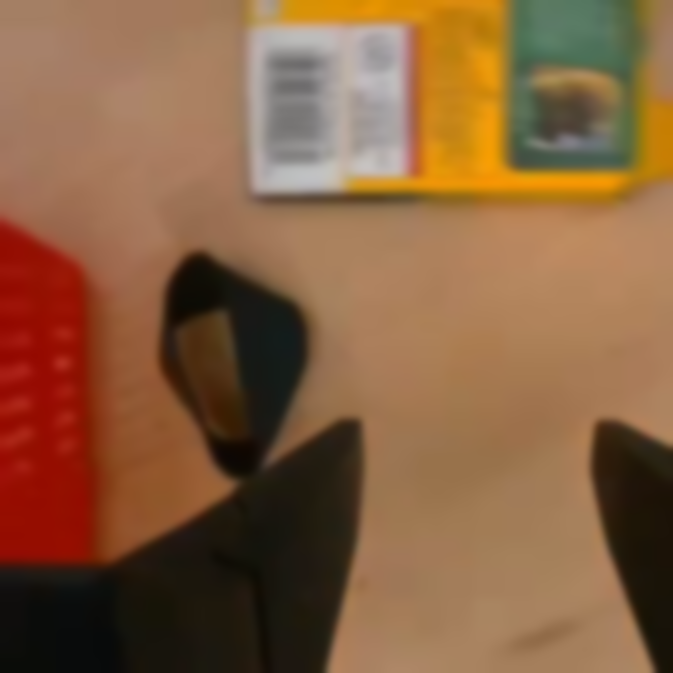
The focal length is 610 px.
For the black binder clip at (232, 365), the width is 3.8 cm.
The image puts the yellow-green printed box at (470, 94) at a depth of 15.2 cm.
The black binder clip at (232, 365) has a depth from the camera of 16.3 cm.
